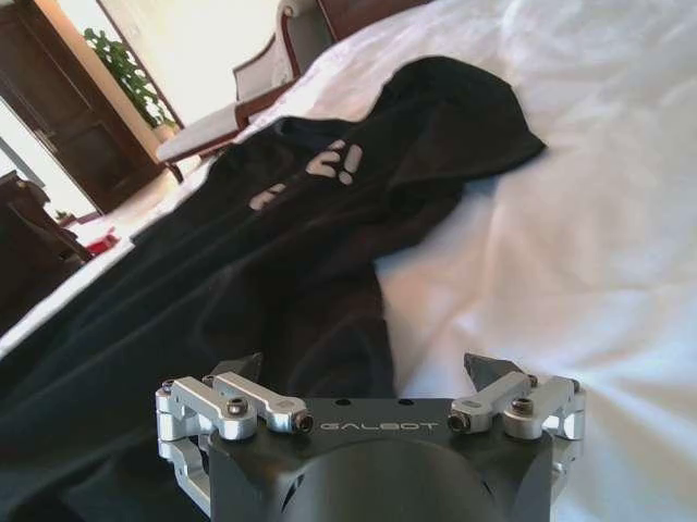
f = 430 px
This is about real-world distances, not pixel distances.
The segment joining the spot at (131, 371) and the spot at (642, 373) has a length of 30.9 centimetres.
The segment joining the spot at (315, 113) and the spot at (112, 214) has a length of 428.1 centimetres.
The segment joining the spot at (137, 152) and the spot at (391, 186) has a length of 522.8 centimetres.
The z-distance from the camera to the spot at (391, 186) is 36.5 centimetres.
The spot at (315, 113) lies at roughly 79.4 centimetres from the camera.
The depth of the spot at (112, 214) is 438.4 centimetres.
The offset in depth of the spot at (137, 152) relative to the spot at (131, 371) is 455.4 centimetres.
